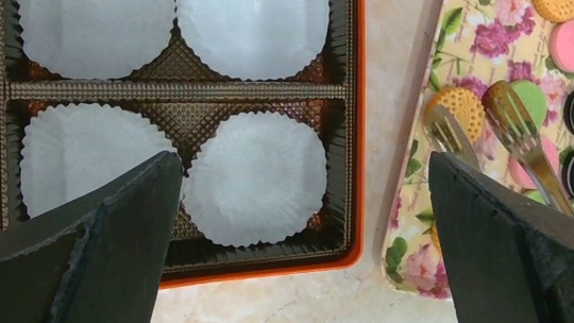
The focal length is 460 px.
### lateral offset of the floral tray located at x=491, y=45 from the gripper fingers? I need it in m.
0.151 m to the right

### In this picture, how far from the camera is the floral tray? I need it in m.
0.369 m

